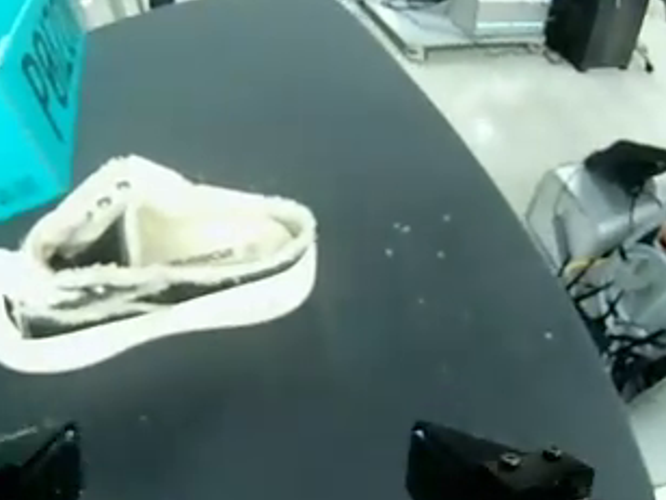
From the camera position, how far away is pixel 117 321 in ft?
0.879

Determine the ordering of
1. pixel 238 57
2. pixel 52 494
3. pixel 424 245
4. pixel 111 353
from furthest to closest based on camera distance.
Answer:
pixel 238 57 > pixel 424 245 > pixel 111 353 > pixel 52 494

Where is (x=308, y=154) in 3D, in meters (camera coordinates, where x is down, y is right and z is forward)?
(-0.087, -0.021, 0.412)

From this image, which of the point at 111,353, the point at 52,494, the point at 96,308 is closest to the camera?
the point at 52,494

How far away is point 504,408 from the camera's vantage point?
10.88 inches

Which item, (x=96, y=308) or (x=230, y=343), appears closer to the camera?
(x=96, y=308)

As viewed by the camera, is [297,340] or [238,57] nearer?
[297,340]

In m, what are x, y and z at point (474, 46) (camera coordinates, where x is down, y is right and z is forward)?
(-0.911, 0.677, 1.873)

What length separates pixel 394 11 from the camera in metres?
1.970

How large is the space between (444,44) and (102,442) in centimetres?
197.7

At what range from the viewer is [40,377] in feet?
0.921

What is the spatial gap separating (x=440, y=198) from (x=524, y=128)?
1.442 meters

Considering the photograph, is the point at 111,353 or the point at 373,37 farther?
the point at 373,37

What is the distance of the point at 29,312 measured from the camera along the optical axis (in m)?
0.249

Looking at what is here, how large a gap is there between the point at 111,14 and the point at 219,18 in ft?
2.695

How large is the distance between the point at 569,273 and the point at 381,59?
0.774 meters

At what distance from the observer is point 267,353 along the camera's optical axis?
0.299 metres

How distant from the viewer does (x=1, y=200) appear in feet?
1.157

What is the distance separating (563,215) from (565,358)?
2.753ft

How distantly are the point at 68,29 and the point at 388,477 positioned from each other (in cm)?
64.2

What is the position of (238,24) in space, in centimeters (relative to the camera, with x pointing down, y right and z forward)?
(-31.9, -11.9, 58.1)

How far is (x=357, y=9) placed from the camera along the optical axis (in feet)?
7.005

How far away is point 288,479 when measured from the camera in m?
0.250
